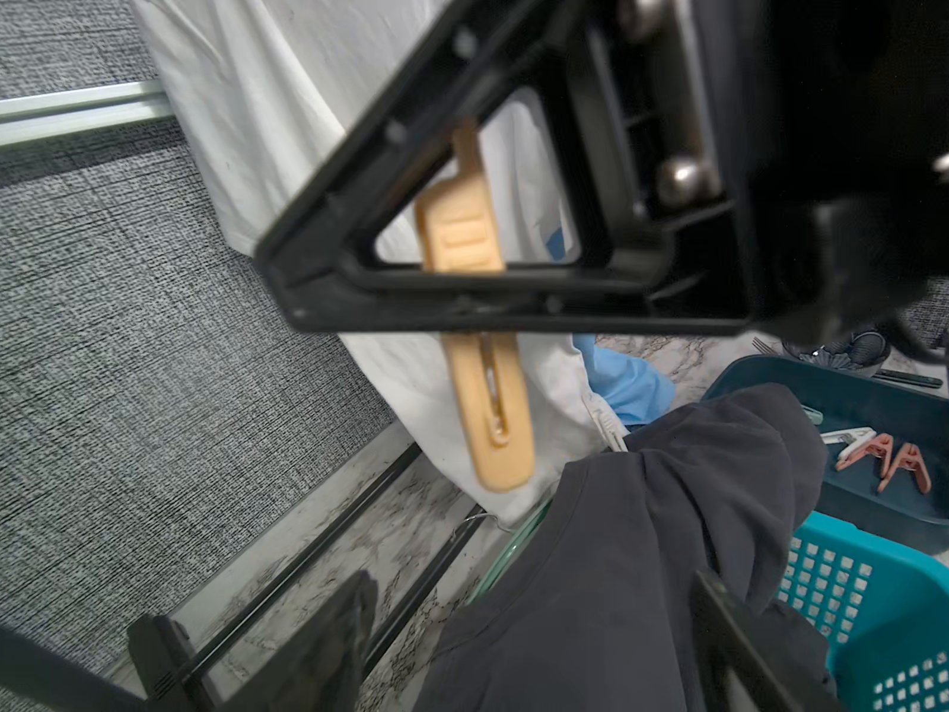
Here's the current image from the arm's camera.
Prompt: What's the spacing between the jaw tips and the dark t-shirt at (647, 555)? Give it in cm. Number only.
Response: 23.2

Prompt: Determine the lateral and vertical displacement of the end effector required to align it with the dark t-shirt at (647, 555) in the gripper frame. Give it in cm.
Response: right 9.3 / down 16.2

